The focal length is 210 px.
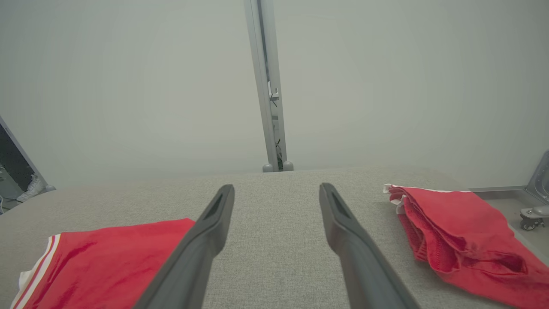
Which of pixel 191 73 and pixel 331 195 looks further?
pixel 191 73

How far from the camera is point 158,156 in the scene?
2.634 ft

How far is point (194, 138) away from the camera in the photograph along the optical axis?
30.07 inches

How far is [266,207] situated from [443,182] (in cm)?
33.1

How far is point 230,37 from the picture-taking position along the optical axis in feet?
2.023

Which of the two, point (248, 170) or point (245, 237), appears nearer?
point (245, 237)

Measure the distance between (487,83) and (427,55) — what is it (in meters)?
0.212

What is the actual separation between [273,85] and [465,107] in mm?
608

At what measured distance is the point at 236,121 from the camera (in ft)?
2.393

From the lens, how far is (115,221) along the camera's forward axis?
390 mm

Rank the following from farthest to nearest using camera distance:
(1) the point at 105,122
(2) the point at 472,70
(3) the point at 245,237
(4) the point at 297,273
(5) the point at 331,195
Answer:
(1) the point at 105,122, (2) the point at 472,70, (3) the point at 245,237, (4) the point at 297,273, (5) the point at 331,195

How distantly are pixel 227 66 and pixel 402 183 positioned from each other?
0.580 metres

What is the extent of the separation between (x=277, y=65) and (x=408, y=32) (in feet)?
1.241

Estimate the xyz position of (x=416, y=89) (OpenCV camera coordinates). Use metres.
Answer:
(0.437, -0.250, 0.636)

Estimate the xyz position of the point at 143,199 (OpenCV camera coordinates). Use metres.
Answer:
(-0.279, 0.061, 0.450)

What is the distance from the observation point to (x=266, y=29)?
0.608 meters

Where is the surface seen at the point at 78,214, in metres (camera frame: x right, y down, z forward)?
(-0.421, 0.093, 0.444)

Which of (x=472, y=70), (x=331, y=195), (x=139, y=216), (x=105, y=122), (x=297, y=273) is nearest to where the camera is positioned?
(x=331, y=195)

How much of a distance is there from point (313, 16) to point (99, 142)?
858mm

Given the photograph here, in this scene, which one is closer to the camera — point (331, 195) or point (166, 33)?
point (331, 195)

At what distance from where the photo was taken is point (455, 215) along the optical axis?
0.239m

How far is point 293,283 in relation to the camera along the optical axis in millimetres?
248

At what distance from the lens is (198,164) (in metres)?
0.809
